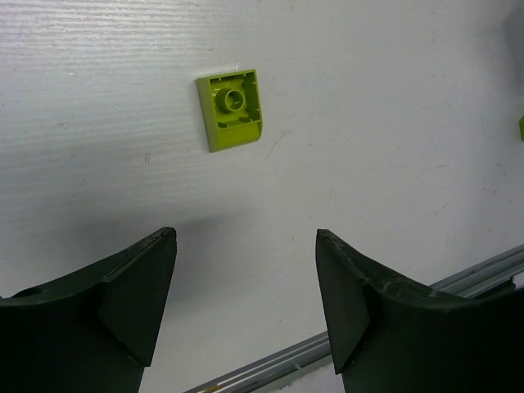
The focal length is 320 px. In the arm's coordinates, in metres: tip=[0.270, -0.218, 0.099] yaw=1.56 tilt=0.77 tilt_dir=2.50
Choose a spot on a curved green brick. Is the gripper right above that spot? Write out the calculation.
Curved green brick: pixel (230, 100)
Where the gripper would land: (188, 194)
Gap right in the image ≈ 0.025 m
Gap up in the image ≈ 0.061 m
Image right, in the arm's axes = (cos(yaw), sin(yaw)) = (cos(1.56), sin(1.56)) = (0.011, 1.000)
Image up, in the arm's axes = (-sin(yaw), cos(yaw)) = (-1.000, 0.011)
Move = gap right * image right + gap up * image up = 0.025 * (0.011, 1.000) + 0.061 * (-1.000, 0.011) = (-0.061, 0.026) m
Target = tip + move = (0.270, -0.218) + (-0.061, 0.026) = (0.209, -0.192) m
Distance to move = sqrt((-0.061)^2 + 0.026^2) = 0.066 m
Lined up (within 0.02 m)? 0.066 >= 0.02, so no
